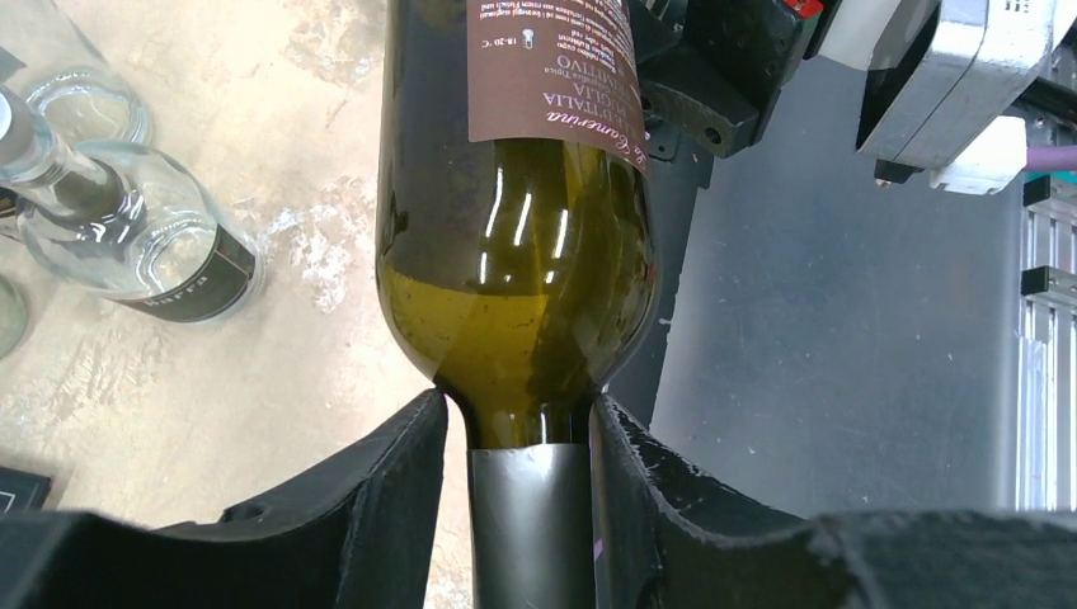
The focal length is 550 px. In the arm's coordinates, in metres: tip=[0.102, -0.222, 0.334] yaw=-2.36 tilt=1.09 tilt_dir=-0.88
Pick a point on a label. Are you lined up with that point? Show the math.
Label: pixel (551, 53)
Where the gripper would land, going straight down: (517, 398)
Error right in the picture: about 0.001 m
Error up in the picture: about 0.075 m
Picture right, in the arm's axes = (cos(yaw), sin(yaw)) = (cos(-2.36), sin(-2.36)) = (-0.710, -0.704)
Picture up, in the arm's axes = (-sin(yaw), cos(yaw)) = (0.704, -0.710)
Move = error right * picture right + error up * picture up = 0.001 * (-0.710, -0.704) + 0.075 * (0.704, -0.710) = (0.052, -0.054) m
Target = tip + move = (0.102, -0.222) + (0.052, -0.054) = (0.154, -0.276) m
Length of the move = sqrt(0.052^2 + (-0.054)^2) = 0.075 m
Lined up (within 0.02 m)? 0.075 >= 0.02, so no
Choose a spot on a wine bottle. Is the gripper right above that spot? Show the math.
Wine bottle: pixel (517, 282)
Where the gripper would land, going straight down: (517, 398)
Error right in the picture: about -0.005 m
Error up in the picture: about 0.022 m
Picture right, in the arm's axes = (cos(yaw), sin(yaw)) = (cos(-2.36), sin(-2.36)) = (-0.710, -0.704)
Picture up, in the arm's axes = (-sin(yaw), cos(yaw)) = (0.704, -0.710)
Move = error right * picture right + error up * picture up = -0.005 * (-0.710, -0.704) + 0.022 * (0.704, -0.710) = (0.019, -0.012) m
Target = tip + move = (0.102, -0.222) + (0.019, -0.012) = (0.121, -0.234) m
Length of the move = sqrt(0.019^2 + (-0.012)^2) = 0.022 m
Lined up (within 0.02 m)? 0.022 >= 0.02, so no
